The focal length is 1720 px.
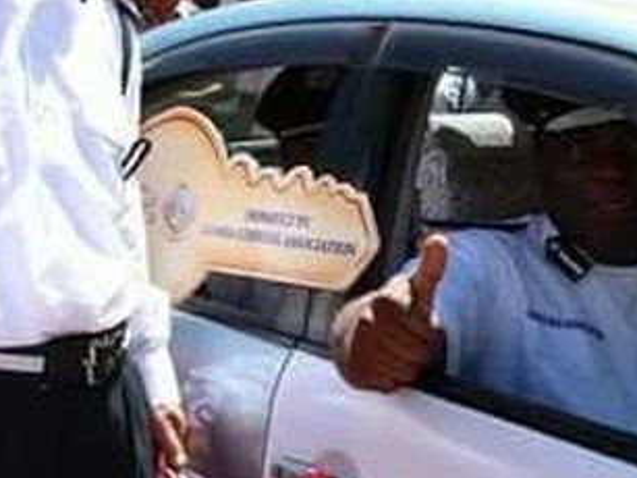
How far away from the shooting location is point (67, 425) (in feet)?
7.05

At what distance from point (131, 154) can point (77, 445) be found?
0.43 m

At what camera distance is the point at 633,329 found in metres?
2.29

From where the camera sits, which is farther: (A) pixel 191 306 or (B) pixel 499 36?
(A) pixel 191 306

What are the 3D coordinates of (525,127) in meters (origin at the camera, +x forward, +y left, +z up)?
(2.51, -0.30, 0.16)

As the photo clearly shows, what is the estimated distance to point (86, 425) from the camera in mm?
2164

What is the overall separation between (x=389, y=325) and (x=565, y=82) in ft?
1.23

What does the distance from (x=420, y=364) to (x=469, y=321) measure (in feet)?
0.47

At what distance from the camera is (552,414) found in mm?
2061

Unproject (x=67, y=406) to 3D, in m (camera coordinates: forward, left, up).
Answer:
(2.14, 0.31, -0.21)

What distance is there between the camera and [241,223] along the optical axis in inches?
102

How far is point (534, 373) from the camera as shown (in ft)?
7.28

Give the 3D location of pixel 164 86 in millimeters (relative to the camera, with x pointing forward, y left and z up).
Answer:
(2918, 262, 260)

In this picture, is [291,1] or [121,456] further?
[291,1]

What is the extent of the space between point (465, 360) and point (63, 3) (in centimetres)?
71

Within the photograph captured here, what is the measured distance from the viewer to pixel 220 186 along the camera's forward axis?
8.72 feet

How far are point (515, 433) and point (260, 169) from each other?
0.71 metres

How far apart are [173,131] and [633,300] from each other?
0.85 metres

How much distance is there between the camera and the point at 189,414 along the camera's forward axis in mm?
2535

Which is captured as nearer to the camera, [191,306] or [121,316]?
[121,316]

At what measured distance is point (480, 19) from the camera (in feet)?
7.58
